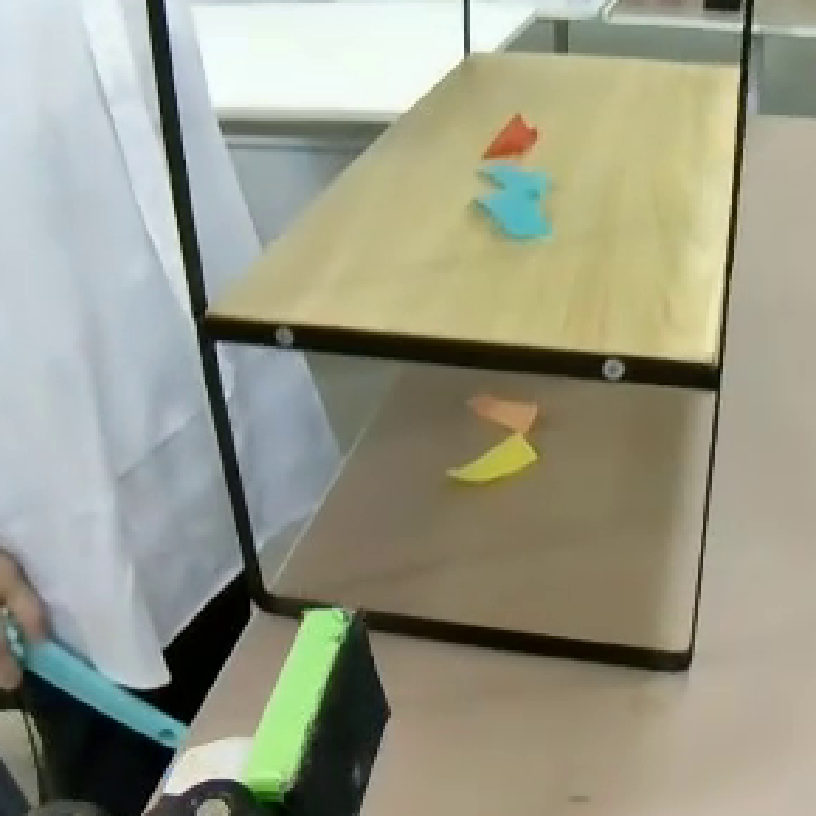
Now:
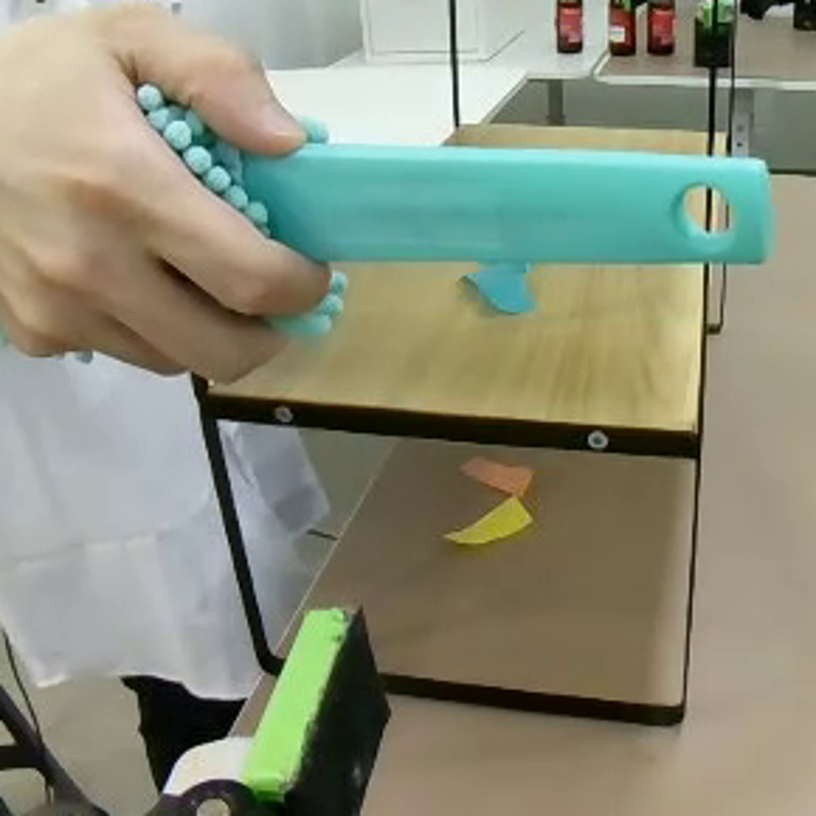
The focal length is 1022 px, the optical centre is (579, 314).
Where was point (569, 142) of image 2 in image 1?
[585, 69]
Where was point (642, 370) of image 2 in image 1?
[661, 298]
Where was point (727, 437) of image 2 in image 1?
[737, 378]
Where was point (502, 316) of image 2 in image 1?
[514, 241]
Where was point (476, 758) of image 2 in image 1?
[477, 701]
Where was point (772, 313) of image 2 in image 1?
[784, 255]
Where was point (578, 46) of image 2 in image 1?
out of view
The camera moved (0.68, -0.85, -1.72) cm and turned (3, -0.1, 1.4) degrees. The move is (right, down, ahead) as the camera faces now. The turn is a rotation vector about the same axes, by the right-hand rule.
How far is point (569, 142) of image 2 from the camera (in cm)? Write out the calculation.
In image 1: (585, 69)
Lens distortion: small
With the camera's turn undone = (585, 69) rotated by (-3, 0.1, -1.4) degrees = (581, 125)
Parallax in y = 125 - 142 = -17 px
Pixels from centre = 125 - 314 = -189 px
Depth = (focal length · move down - pixels from centre · move ahead) / parallax = (1022 · (-0.85) - (-189) · (-1.72)) / (-17) = (-868.7 - 325.08) / (-17) = -1193.78 / (-17) = 70.2 cm
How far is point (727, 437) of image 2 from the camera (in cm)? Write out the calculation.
In image 1: (737, 378)
Lens distortion: small
With the camera's turn undone = (737, 378) rotated by (-3, 0.1, -1.4) degrees = (742, 428)
Parallax in x = 742 - 727 = 15 px
Pixels from centre = 742 - 579 = 163 px
Depth = (focal length · move right - pixels from centre · move ahead) / parallax = (1022 · 0.68 - 163 · (-1.72)) / 15 = (694.96 - (-280.36)) / 15 = 975.32 / 15 = 65.0 cm
